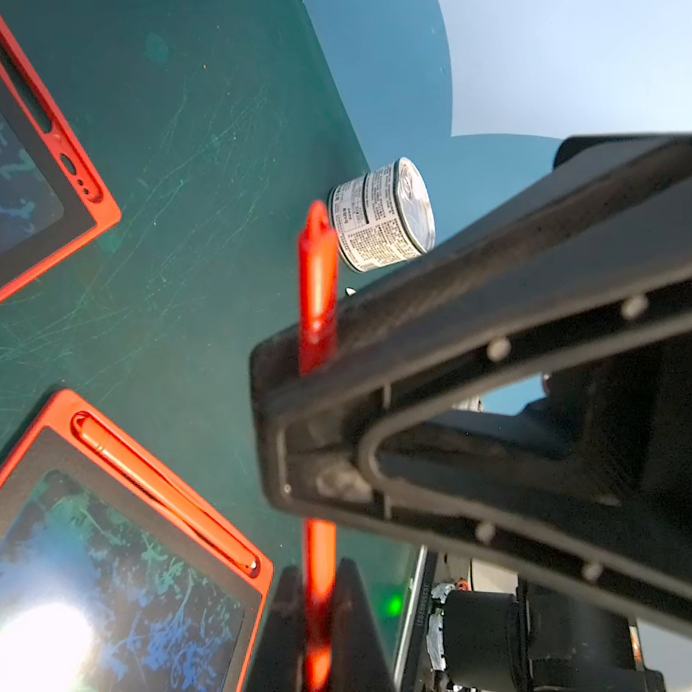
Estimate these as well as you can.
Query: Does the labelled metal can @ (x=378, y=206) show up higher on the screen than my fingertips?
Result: Yes
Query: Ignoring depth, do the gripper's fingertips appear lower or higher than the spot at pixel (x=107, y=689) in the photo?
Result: Higher
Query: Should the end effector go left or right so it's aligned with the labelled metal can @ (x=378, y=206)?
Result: Right
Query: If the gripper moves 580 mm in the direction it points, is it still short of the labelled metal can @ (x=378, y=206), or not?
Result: No
